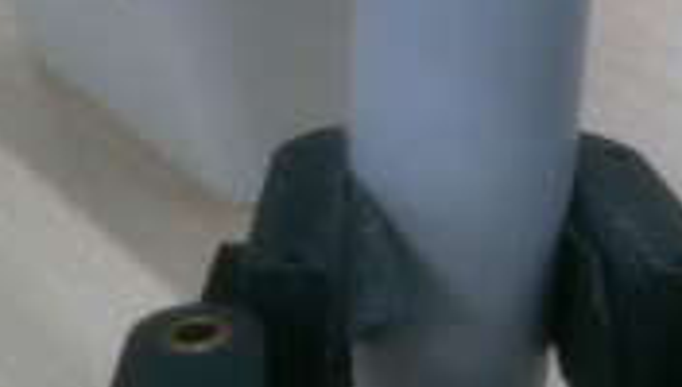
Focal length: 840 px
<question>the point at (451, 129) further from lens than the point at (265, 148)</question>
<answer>no</answer>
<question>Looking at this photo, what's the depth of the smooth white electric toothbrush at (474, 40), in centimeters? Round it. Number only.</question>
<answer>8</answer>
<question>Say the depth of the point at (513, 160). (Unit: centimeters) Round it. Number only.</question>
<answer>9</answer>
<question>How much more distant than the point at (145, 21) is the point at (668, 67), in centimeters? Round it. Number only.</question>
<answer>9</answer>
